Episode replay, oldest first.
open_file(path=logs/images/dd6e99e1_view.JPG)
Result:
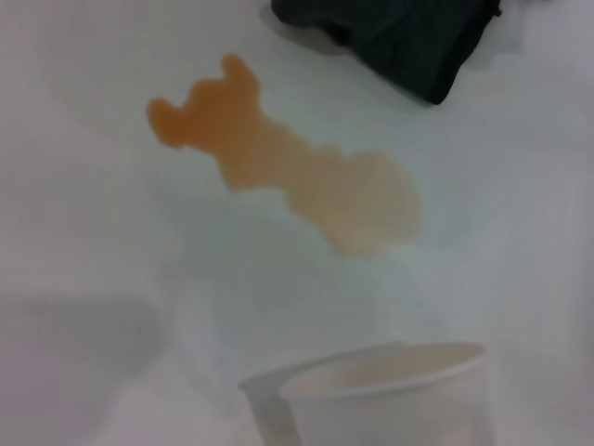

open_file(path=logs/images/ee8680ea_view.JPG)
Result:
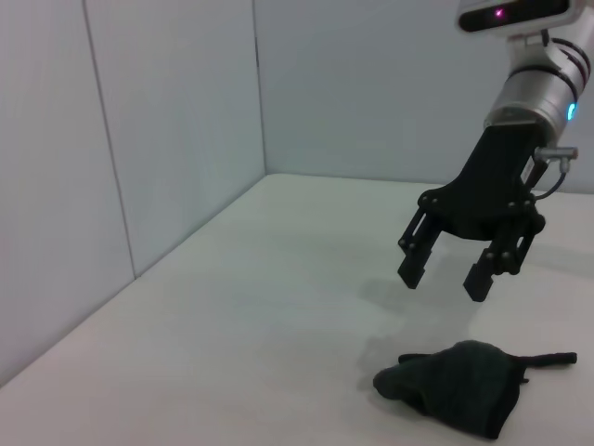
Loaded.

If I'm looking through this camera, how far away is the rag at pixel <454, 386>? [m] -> 0.436 meters.
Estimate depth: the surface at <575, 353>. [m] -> 0.501 meters.
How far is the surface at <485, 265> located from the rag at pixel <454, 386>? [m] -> 0.096 meters.
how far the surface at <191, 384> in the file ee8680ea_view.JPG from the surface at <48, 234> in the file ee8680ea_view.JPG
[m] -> 0.192 meters.
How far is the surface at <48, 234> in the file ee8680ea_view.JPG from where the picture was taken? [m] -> 0.527 meters.
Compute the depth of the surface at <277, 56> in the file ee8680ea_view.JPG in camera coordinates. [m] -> 0.874 meters.
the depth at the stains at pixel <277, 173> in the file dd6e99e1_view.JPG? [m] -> 0.260 meters.
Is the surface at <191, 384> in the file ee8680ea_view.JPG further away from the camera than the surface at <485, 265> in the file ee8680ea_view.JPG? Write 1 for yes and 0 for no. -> 1
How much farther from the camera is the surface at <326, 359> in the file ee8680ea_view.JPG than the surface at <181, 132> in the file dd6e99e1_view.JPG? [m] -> 0.260 meters.
